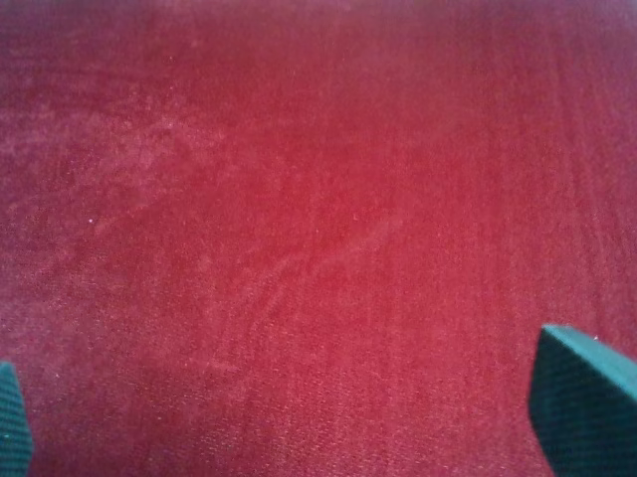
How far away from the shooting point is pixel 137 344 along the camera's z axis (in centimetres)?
38.1

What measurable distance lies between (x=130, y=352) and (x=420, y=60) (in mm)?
333

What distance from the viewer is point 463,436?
1.147 ft

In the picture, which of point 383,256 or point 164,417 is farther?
point 383,256

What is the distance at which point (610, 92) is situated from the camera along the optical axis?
50.0 cm

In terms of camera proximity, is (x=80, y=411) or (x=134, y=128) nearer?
(x=80, y=411)

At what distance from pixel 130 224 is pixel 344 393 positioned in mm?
192

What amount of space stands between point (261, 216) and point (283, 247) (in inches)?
1.25

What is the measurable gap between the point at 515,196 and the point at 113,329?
0.289m

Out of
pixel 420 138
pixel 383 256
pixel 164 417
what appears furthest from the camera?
pixel 420 138

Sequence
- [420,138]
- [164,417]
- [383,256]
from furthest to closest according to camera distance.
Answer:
[420,138] → [383,256] → [164,417]

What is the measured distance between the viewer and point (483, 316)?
0.390m

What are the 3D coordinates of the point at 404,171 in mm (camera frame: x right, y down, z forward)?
(60, -59, 455)

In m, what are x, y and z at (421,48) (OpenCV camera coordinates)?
(0.084, -0.175, 0.530)

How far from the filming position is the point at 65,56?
525mm

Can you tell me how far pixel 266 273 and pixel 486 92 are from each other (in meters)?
0.241

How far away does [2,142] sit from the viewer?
0.471 metres

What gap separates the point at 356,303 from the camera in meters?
0.395

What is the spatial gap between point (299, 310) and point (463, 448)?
128 millimetres

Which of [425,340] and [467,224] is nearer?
[425,340]

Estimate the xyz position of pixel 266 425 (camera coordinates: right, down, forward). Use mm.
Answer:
(-33, 101, 353)

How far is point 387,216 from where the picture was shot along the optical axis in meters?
0.432

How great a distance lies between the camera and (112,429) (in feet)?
1.156
